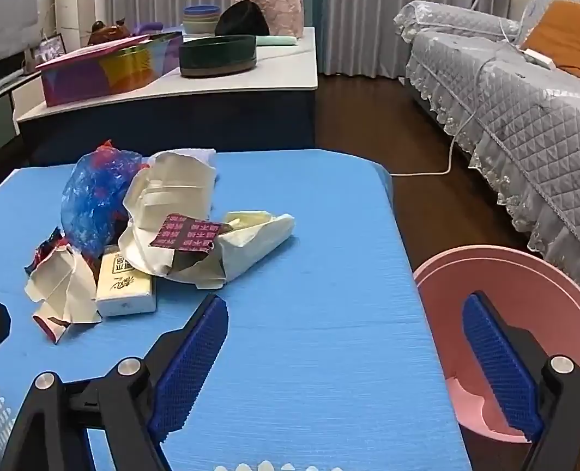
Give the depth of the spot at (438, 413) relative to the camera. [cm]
18.9
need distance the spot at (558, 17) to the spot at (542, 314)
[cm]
151.2
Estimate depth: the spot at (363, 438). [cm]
18.4
